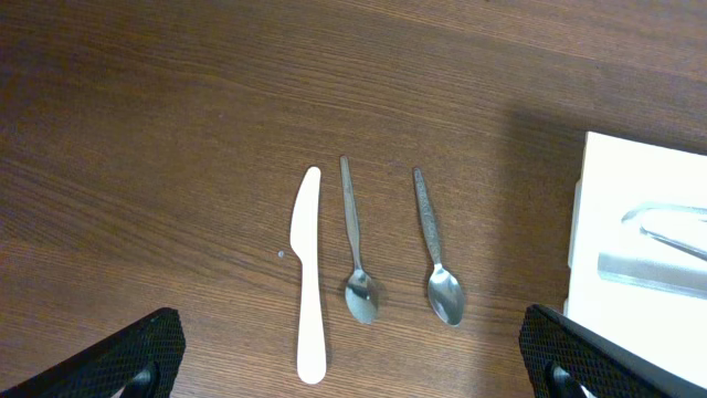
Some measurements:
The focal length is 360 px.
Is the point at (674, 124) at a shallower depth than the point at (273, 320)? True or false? False.
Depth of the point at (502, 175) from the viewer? 32.1cm.
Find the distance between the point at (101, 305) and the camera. 28.7cm.
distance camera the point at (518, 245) 31.0cm.
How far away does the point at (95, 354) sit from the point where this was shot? 6.8cm.
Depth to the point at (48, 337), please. 28.1cm.
